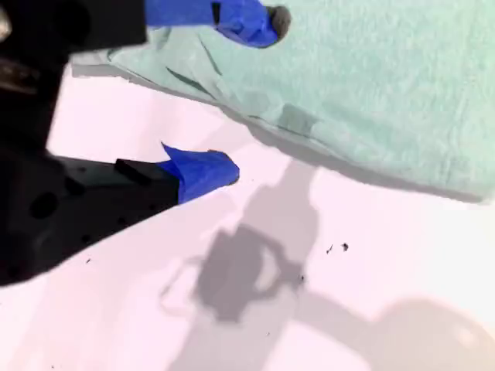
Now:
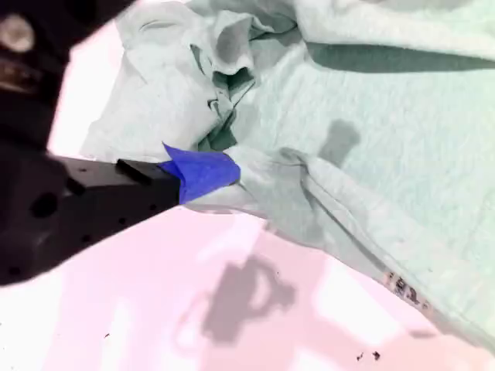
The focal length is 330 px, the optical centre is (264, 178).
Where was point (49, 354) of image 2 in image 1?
[18, 300]
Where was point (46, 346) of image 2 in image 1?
[14, 293]
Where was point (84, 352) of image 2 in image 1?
[52, 295]
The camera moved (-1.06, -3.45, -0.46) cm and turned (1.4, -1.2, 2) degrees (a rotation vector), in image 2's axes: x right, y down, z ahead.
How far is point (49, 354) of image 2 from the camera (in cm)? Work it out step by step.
In image 1: (18, 300)
Lens distortion: too large to triangulate
Estimated depth ≈ 25.8 cm
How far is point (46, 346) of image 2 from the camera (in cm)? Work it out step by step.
In image 1: (14, 293)
Lens distortion: too large to triangulate
Estimated depth ≈ 26.1 cm
